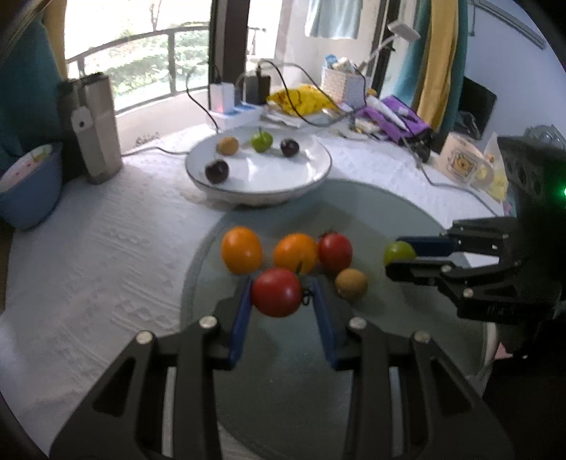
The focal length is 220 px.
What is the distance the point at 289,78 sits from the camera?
1.869 metres

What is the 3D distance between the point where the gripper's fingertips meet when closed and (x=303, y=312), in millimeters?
39

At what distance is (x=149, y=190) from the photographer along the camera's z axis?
0.761 feet

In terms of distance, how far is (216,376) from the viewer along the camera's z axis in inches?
4.43

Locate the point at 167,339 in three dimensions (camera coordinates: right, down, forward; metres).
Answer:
(-0.045, 0.044, 0.069)

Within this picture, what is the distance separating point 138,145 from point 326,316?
1.835 metres

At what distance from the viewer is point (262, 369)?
0.394 feet

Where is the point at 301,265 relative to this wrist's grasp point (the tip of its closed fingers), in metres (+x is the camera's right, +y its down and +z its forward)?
(0.015, -0.009, 0.014)

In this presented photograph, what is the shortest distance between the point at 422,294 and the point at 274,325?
141 mm

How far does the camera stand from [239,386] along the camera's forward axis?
0.110 meters

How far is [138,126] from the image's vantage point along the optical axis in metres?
1.284

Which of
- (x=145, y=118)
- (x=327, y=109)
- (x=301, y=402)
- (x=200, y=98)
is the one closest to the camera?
(x=301, y=402)

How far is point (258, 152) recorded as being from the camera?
29.6 cm

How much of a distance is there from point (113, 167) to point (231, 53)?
0.352 meters

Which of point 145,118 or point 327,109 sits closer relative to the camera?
point 327,109

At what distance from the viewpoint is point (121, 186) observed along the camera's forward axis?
233 mm

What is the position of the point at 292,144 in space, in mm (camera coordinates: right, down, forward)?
(16, -114, 278)

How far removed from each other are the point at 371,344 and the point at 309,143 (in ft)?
0.908

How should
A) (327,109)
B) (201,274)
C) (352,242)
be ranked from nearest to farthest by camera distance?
(201,274)
(352,242)
(327,109)

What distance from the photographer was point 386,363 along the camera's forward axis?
5.4 cm

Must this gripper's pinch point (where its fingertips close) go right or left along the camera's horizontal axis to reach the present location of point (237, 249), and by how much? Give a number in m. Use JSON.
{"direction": "left", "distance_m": 0.030}

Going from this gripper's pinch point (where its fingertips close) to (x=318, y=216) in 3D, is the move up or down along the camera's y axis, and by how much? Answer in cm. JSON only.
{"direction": "up", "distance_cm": 4.7}

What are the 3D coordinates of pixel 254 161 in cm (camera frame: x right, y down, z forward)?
(-3.5, -8.9, 27.9)

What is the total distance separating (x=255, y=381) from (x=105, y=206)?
25.6 centimetres

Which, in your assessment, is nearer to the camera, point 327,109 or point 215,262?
point 215,262

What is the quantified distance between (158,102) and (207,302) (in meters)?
1.823
